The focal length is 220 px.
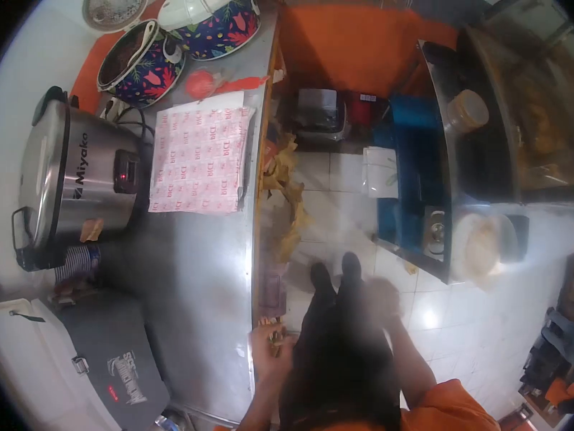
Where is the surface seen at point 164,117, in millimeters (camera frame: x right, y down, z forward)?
(-358, -281, 516)

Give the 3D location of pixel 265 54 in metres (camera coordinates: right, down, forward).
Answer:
(-0.068, -0.453, 0.496)

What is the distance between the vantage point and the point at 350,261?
1207mm

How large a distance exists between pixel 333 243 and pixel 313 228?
150 millimetres

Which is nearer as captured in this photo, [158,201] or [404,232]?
[158,201]

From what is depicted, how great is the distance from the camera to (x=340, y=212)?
4.068ft

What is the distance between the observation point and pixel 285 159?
1037 millimetres

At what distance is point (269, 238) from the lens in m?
1.05

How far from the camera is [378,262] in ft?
3.95

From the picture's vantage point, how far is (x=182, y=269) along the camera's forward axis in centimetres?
54.1

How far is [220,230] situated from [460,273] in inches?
22.86

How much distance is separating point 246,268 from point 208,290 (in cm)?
13.3

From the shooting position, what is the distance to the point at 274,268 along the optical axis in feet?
3.02

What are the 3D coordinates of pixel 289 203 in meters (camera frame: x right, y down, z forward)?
(0.014, -0.059, 1.046)

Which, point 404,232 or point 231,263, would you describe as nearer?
point 231,263

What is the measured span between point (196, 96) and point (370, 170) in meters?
0.91

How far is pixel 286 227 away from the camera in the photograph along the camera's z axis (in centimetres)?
104.8

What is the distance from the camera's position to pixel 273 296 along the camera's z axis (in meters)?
0.90

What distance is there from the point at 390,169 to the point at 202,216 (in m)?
0.92

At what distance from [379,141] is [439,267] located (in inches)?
33.71
